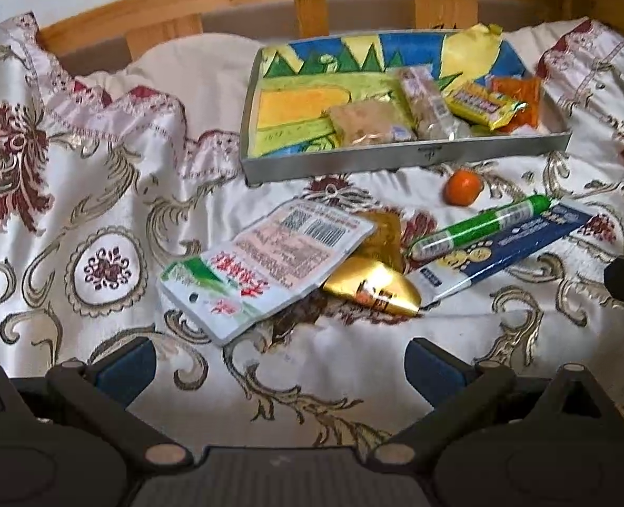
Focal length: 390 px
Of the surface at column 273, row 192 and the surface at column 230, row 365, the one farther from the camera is the surface at column 273, row 192.
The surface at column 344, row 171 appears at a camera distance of 14.8 in.
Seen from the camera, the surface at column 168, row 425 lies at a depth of 7.2 in.
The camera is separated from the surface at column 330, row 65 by 19.4 in.
